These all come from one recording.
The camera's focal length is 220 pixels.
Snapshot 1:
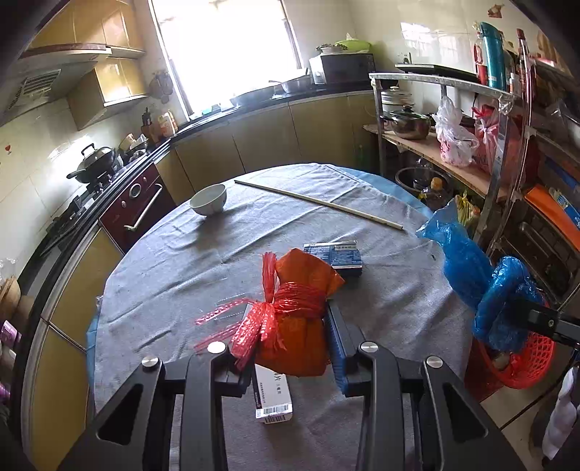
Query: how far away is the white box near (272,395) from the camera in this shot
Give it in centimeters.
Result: 22.3 cm
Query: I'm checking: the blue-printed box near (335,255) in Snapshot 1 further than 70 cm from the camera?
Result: no
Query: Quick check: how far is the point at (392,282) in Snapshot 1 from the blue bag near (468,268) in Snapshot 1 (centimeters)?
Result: 19.8 cm
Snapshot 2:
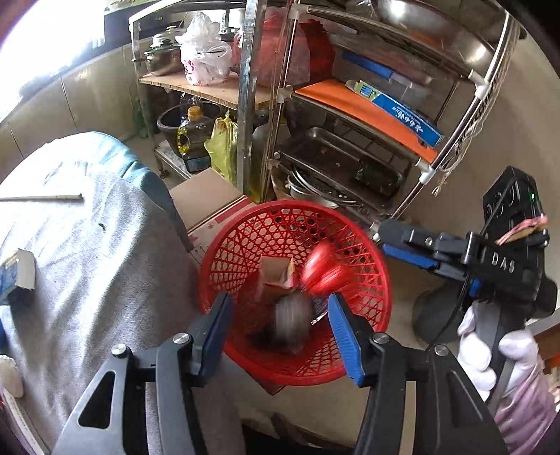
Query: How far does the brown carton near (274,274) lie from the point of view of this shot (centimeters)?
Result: 28.6 cm
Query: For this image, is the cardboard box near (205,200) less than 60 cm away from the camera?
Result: yes
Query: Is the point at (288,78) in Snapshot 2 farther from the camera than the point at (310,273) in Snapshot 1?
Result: yes
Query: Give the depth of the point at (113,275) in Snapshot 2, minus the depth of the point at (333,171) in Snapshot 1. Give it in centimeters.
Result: -45.8 cm
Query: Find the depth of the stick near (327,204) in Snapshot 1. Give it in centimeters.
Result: 49.3 cm
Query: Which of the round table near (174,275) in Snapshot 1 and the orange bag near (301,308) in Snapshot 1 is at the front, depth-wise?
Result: the orange bag
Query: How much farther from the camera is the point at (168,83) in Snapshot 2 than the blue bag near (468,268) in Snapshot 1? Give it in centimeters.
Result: 36.7 cm
